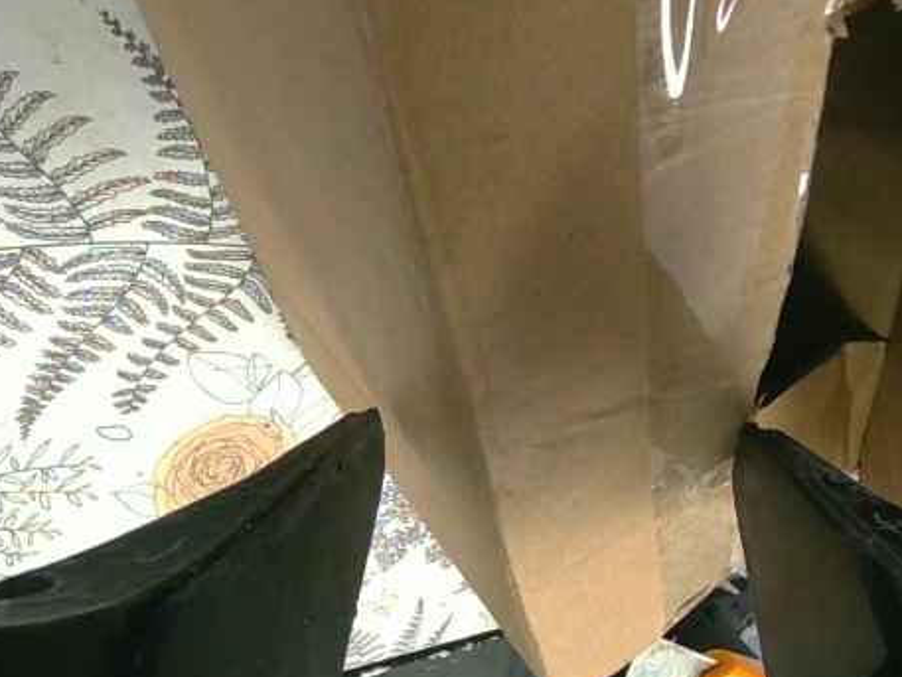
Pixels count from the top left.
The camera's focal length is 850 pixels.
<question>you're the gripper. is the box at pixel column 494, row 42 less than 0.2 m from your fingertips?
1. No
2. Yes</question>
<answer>2</answer>
